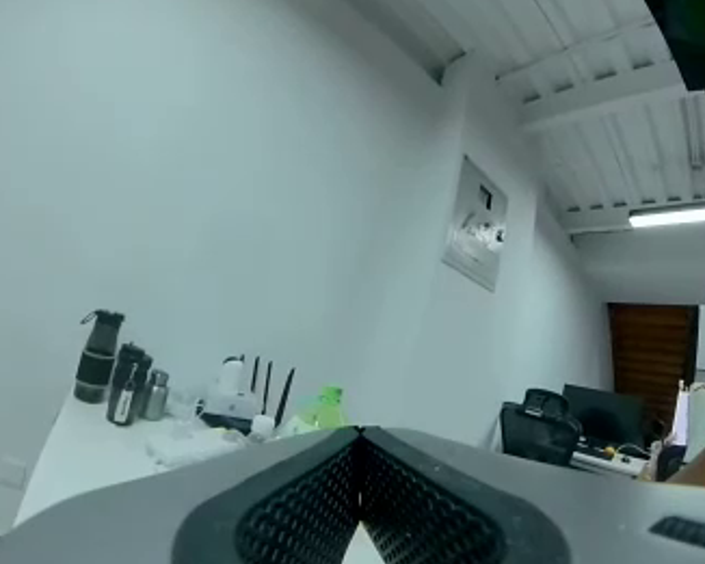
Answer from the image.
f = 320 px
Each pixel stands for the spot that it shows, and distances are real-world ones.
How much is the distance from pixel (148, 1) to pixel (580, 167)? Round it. 312 centimetres
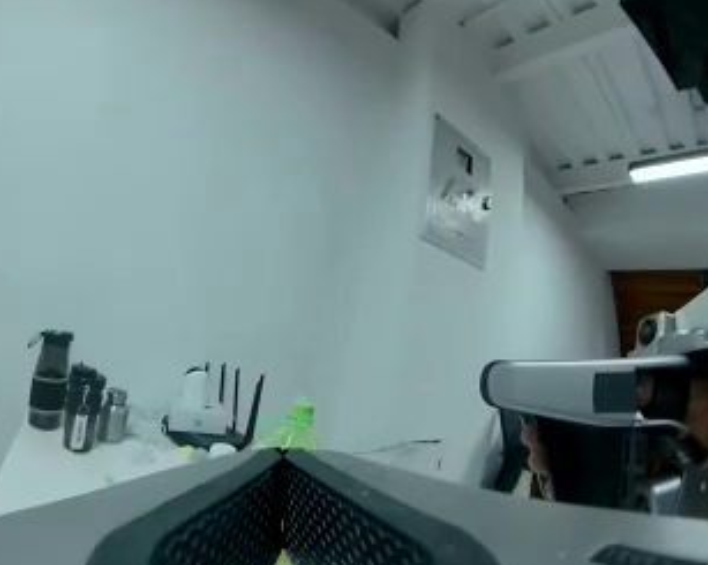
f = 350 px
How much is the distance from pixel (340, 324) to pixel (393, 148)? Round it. 80 centimetres
